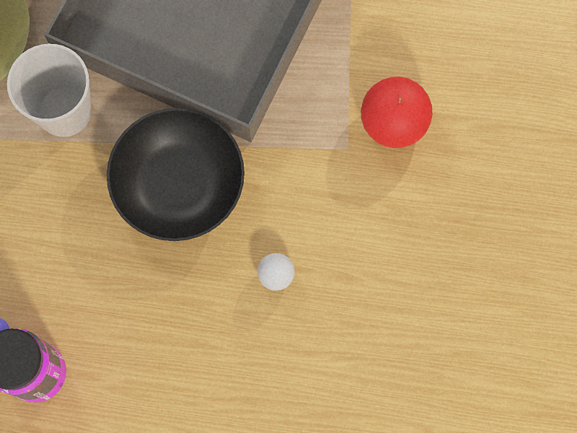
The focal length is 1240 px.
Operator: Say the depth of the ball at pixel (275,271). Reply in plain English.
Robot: The ball at pixel (275,271) appears at a camera distance of 1.30 m.
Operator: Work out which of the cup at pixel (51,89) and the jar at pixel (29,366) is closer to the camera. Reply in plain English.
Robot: Out of the cup at pixel (51,89) and the jar at pixel (29,366), closest to the camera is the jar.
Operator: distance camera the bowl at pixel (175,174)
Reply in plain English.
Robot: As far as I can tell, the bowl at pixel (175,174) is 1.36 m from the camera.
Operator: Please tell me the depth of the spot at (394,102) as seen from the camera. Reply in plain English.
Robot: Seen from the camera, the spot at (394,102) lies at a depth of 1.31 m.
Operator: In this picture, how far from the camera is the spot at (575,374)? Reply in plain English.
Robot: The spot at (575,374) sits 1.32 m from the camera.
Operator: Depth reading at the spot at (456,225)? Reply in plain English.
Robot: From the viewpoint of this photo, the spot at (456,225) is 1.35 m away.
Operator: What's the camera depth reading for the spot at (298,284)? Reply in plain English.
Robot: Looking through the camera, the spot at (298,284) is about 1.34 m away.
